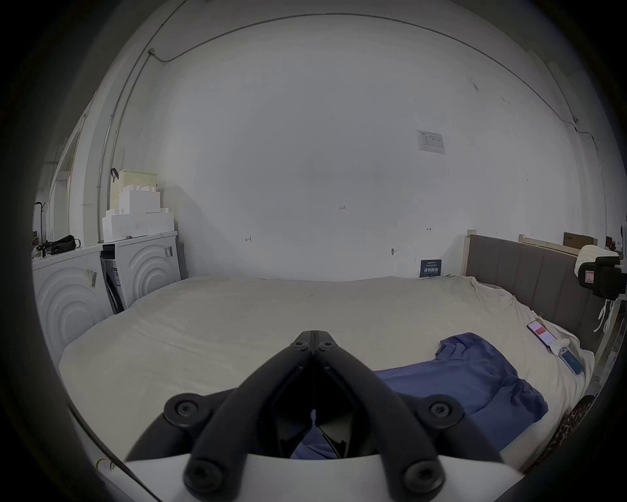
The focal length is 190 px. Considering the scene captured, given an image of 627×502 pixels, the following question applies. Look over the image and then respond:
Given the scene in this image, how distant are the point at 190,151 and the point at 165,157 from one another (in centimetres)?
33.7

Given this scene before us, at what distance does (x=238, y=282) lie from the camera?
108.3 cm

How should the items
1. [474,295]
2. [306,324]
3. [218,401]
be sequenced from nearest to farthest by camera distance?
[218,401] < [306,324] < [474,295]

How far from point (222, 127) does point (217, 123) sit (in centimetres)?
8.5

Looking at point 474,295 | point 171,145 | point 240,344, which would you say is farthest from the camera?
point 171,145

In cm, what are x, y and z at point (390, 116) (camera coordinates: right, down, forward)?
(54.0, -95.8, 100.8)

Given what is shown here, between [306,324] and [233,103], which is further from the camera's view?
[233,103]

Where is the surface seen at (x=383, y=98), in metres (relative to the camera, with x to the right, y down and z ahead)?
(0.510, -1.120, 0.981)

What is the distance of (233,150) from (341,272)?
117.5 cm

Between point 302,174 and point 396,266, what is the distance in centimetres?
88.0

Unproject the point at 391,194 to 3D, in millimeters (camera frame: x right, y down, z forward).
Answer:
(507, -374, 1111)

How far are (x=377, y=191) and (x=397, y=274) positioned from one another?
22.79 inches

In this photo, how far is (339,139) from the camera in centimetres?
107.7

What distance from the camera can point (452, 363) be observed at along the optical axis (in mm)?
352

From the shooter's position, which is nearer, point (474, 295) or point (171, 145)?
point (474, 295)

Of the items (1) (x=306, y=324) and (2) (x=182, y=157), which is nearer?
(1) (x=306, y=324)

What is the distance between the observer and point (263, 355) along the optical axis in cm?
47.7

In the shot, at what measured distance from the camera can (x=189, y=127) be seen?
1.133m

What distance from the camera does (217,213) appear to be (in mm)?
1237

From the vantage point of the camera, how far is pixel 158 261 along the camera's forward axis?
0.977 meters

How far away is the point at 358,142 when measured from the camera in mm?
1070

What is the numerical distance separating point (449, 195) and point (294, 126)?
1199 mm

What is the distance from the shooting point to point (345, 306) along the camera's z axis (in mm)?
788
